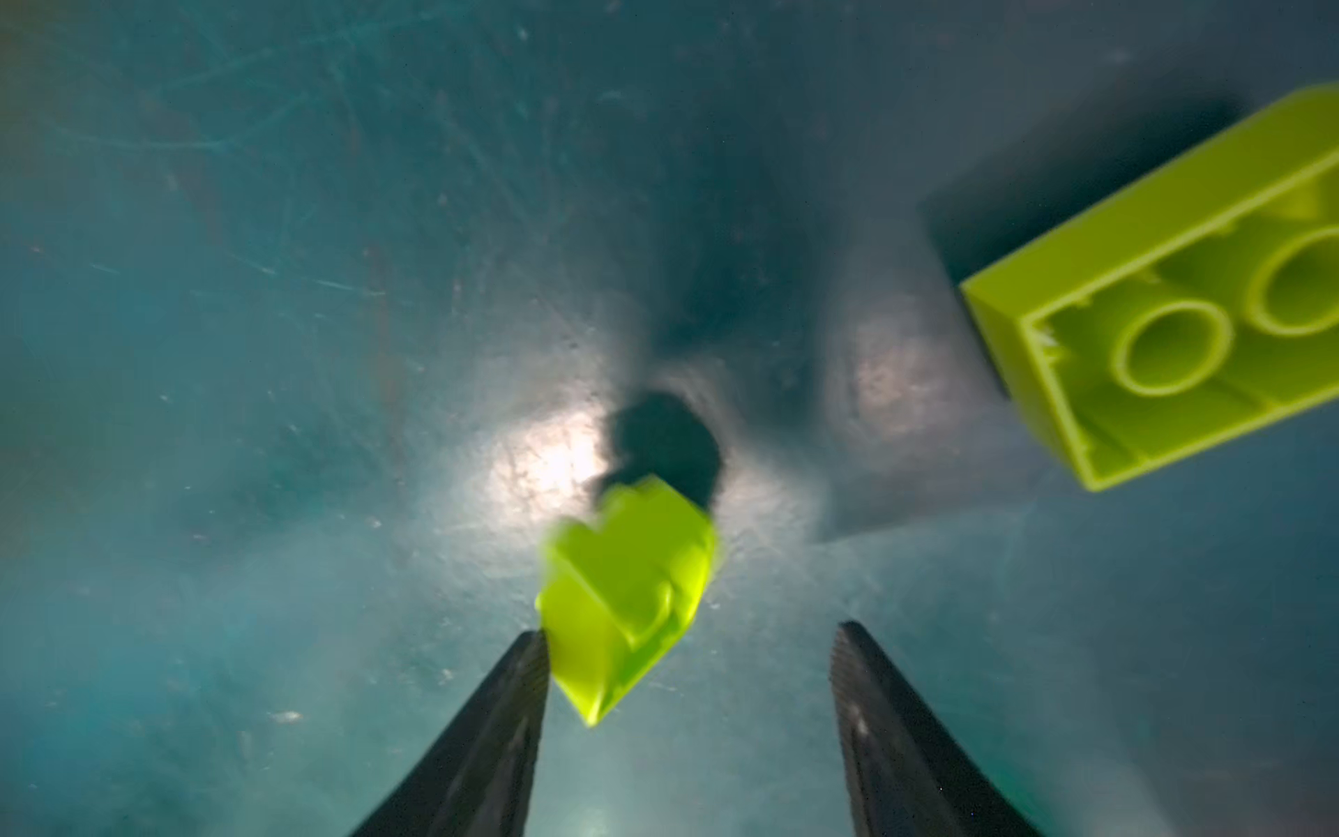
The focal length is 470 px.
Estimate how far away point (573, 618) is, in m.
0.091
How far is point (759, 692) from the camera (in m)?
0.137
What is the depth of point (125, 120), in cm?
9.2
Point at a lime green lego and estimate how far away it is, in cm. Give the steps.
Pixel: (630, 570)
Endpoints: (556, 532), (672, 645)
Size in the image = sqrt((672 - 556)**2 + (645 - 532)**2) = 162 px
Actual size ~ 3.2 cm
Depth = focal length * actual size / size in the image = 470 * 3.2 / 162 = 9.3 cm
